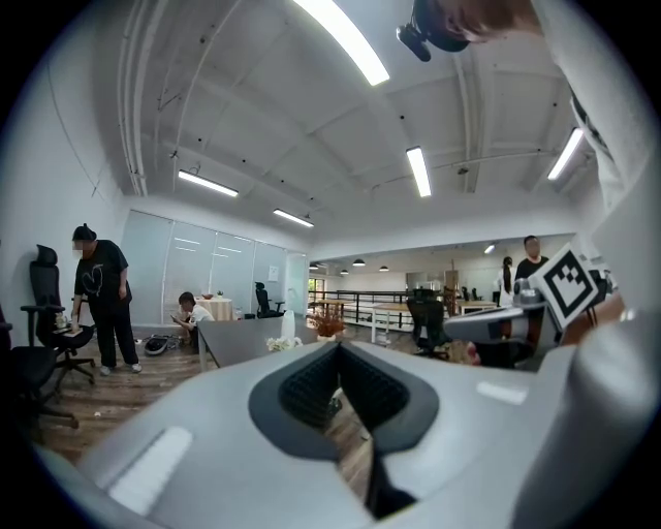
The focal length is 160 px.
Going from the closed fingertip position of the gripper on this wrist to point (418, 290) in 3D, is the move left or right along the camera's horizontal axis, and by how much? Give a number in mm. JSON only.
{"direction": "right", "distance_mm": 1049}

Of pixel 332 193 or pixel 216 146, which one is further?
pixel 332 193

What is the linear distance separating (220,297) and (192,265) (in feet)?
3.254

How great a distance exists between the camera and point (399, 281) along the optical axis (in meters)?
4.872

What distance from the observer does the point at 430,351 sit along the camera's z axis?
1.697m

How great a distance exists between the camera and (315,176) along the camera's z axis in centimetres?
338.0

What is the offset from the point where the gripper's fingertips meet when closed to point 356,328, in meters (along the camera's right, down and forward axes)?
(0.629, 1.694, 3.898)

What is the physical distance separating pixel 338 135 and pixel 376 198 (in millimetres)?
2139

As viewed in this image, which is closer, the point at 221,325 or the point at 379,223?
the point at 221,325

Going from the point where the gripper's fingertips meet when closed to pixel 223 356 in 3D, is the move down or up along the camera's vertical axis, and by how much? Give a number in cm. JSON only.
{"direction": "down", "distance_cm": 35.5}

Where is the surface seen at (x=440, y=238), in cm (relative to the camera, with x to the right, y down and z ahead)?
(246.1, -58.8, 313.9)

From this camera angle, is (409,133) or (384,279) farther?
(384,279)

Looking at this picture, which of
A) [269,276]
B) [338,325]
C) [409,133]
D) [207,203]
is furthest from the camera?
[269,276]

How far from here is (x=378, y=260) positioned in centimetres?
531.5

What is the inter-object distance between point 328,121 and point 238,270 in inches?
149.34

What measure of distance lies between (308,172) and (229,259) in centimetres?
286.6

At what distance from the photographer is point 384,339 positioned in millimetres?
2851

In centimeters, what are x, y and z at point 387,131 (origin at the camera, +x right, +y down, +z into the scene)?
(88.7, -215.4, 200.5)

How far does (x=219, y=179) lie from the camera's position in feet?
9.728

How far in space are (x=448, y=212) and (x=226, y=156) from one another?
5063 millimetres

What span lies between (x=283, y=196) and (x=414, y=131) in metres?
3.294

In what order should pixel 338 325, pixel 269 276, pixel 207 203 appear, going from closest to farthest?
pixel 338 325 → pixel 207 203 → pixel 269 276

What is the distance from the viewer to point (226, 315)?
101.00 inches

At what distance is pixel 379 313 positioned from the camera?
459.0 centimetres

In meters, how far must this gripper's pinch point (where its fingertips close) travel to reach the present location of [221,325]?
1.272

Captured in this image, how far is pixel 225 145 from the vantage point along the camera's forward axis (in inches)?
86.08

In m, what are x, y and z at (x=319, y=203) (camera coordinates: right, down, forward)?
(-0.417, -1.858, 4.555)
